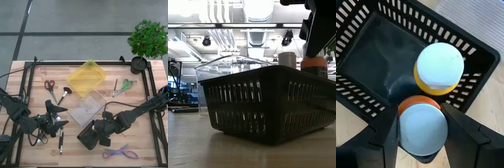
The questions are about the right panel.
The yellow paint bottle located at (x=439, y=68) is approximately 2.7 cm in width.
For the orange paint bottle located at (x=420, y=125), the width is 2.5 cm.
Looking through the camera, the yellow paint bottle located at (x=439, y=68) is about 9.4 cm away.
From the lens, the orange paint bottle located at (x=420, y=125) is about 8.6 cm away.
